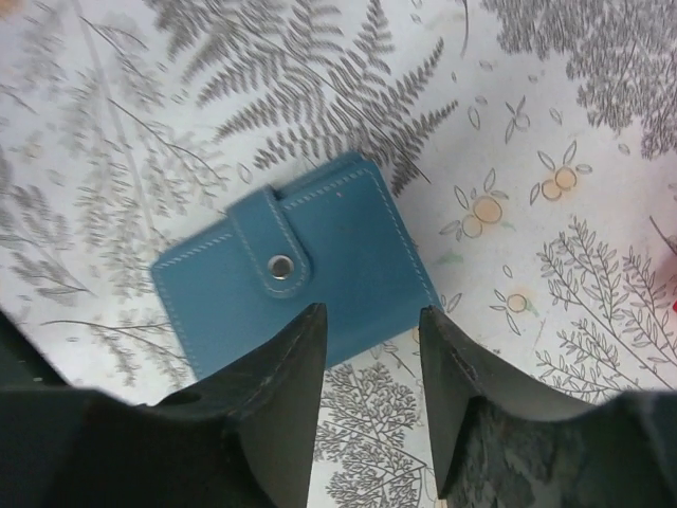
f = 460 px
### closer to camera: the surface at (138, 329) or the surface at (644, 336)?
The surface at (644, 336)

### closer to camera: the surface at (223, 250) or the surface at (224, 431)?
The surface at (224, 431)

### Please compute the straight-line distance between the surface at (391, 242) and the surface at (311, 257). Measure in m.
Roughly 0.033 m

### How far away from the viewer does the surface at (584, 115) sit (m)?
Roughly 0.192 m

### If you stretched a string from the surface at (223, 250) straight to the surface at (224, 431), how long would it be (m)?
Roughly 0.143 m

